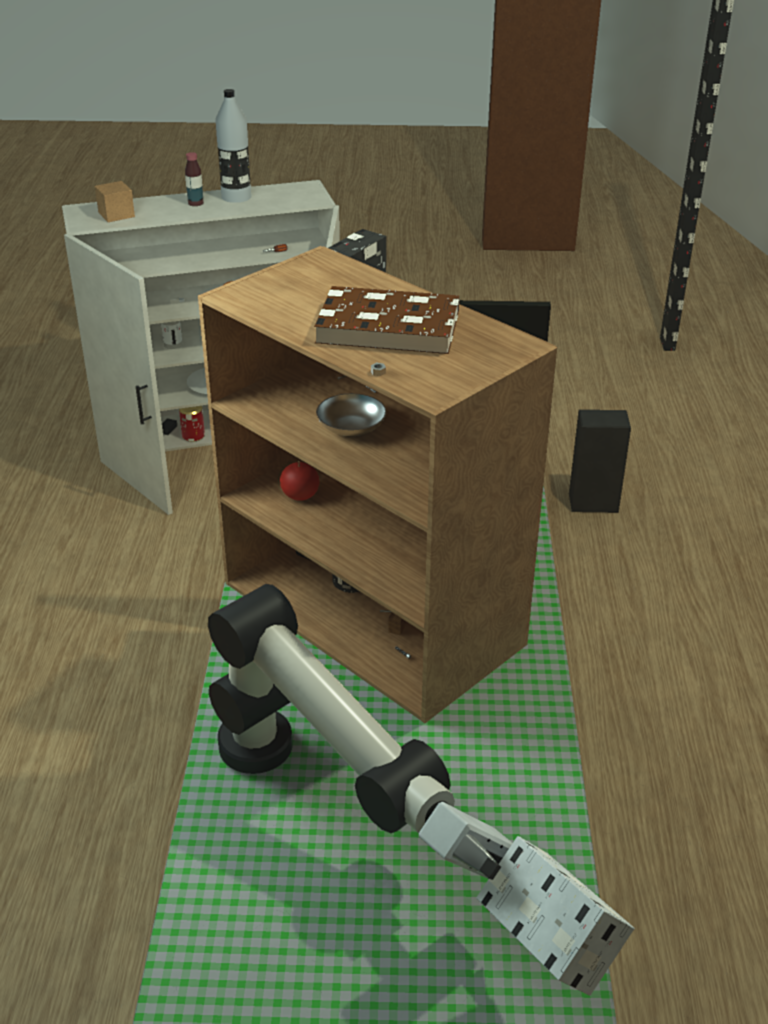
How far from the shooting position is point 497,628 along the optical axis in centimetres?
204.0

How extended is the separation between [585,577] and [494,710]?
140.2 centimetres

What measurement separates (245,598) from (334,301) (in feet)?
1.55

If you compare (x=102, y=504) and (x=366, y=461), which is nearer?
(x=366, y=461)

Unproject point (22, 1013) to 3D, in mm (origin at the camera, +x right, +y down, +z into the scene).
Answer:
(-688, 955, 2306)

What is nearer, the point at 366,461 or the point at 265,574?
the point at 366,461

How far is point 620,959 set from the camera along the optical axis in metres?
2.40

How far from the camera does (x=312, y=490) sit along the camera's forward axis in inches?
83.60

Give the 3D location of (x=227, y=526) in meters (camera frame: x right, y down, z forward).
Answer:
(-0.285, 0.026, 2.204)

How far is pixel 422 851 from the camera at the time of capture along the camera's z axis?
178.9cm

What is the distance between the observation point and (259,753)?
6.218 ft

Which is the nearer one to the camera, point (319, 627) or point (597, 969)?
point (597, 969)

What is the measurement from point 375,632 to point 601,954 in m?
0.86

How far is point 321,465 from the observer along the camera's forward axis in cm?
189.2

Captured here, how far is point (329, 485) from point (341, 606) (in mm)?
224

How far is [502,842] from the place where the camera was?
5.167ft

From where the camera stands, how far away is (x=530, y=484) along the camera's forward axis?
191.3 centimetres

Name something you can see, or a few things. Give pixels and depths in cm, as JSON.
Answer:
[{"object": "box", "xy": [555, 916], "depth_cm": 143.0}, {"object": "block", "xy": [396, 624], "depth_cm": 214.4}]
